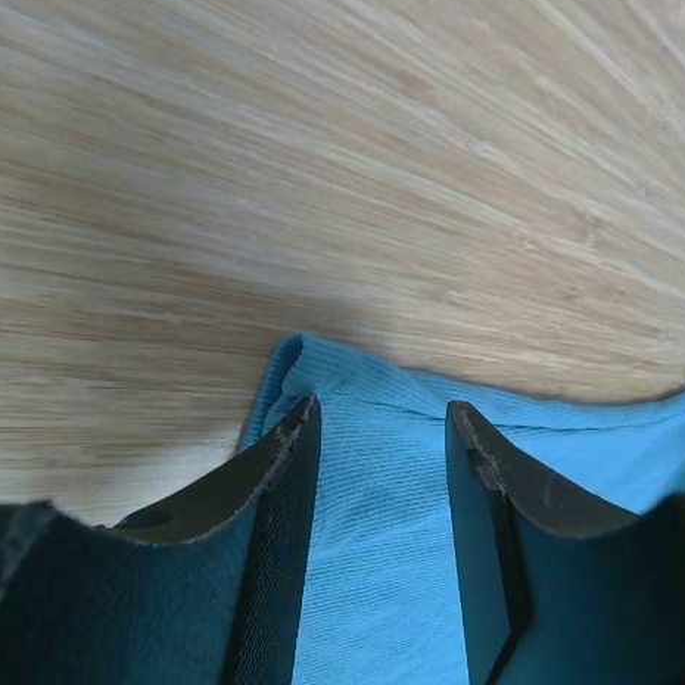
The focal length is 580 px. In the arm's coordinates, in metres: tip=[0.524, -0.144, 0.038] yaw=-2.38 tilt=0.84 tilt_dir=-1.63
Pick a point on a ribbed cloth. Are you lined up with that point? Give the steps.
Ribbed cloth: at (379, 622)
Going straight down, the gripper lands at: (348, 384)
Gap right in the image: about 0.016 m
Gap up in the image: about -0.102 m
Image right, in the arm's axes = (cos(yaw), sin(yaw)) = (cos(-2.38), sin(-2.38)) = (-0.724, -0.690)
Image up, in the arm's axes = (-sin(yaw), cos(yaw)) = (0.690, -0.724)
Move = gap right * image right + gap up * image up = 0.016 * (-0.724, -0.690) + (-0.102) * (0.690, -0.724) = (-0.082, 0.063) m
New position = tip + move = (0.524, -0.144) + (-0.082, 0.063) = (0.442, -0.081) m
Length of the move = sqrt((-0.082)^2 + 0.063^2) = 0.103 m
Lined up (within 0.02 m)? 0.103 >= 0.02, so no
